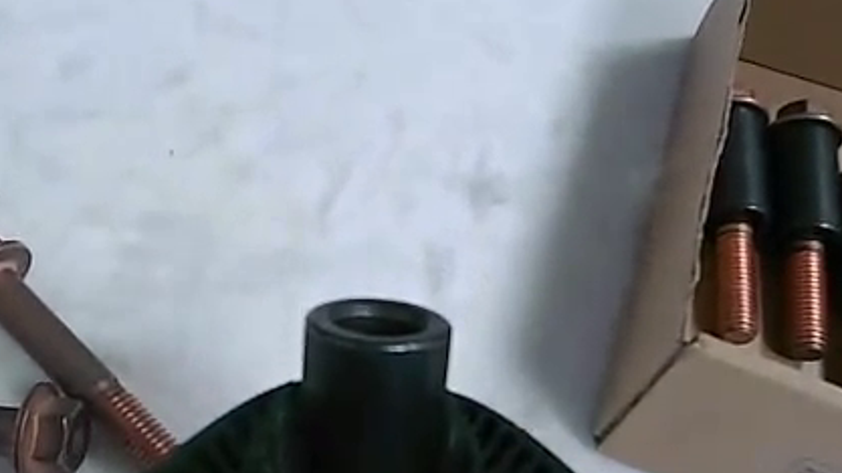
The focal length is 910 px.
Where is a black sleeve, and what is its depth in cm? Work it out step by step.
Position in the image: (376, 352)
Edge pixels: (291, 447), (444, 453)
Size in pixels = √((444 − 291)² + (453 − 447)²) = 153 px
Physical size ≈ 2.1 cm
Distance from the camera = focal length × physical size ÷ size in pixels = 910 × 2.1 ÷ 153 = 12.5 cm
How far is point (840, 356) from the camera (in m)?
0.22
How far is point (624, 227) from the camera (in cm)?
23.9
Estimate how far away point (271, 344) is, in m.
0.21
